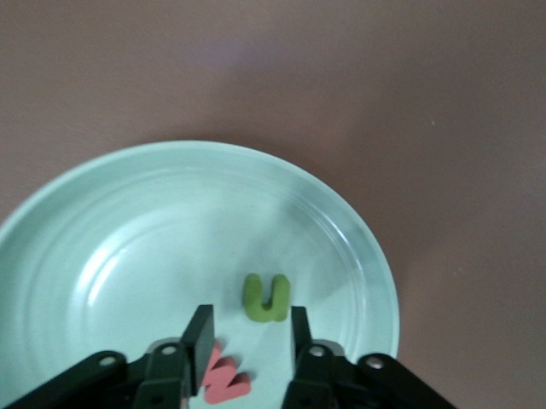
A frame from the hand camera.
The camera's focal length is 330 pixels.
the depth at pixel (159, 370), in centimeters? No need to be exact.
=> Approx. 11 cm.
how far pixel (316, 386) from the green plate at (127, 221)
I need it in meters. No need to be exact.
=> Approx. 0.11 m.
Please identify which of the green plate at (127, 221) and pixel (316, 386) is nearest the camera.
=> Pixel (316, 386).
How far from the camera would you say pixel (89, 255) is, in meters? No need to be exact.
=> Approx. 0.16 m.
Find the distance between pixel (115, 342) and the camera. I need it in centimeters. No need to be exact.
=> Approx. 17 cm.
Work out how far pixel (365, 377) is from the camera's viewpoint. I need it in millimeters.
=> Approx. 104 mm.
